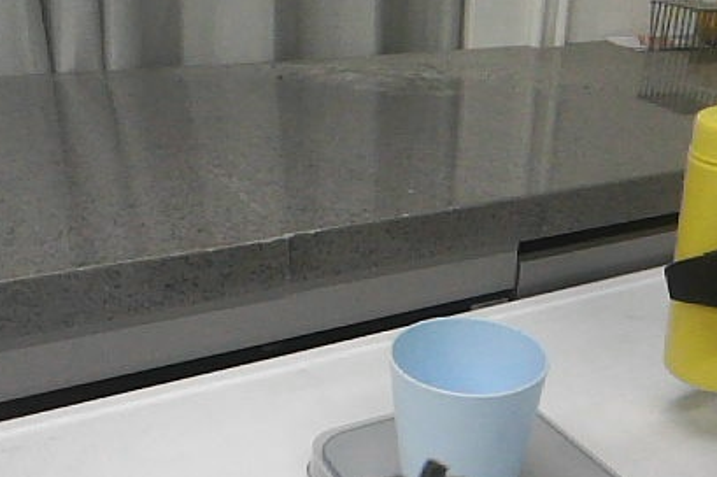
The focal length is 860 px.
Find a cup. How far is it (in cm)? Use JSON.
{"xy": [468, 376], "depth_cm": 44.9}
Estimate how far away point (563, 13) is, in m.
1.39
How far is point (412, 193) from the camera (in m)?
0.69
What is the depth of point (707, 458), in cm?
54.6
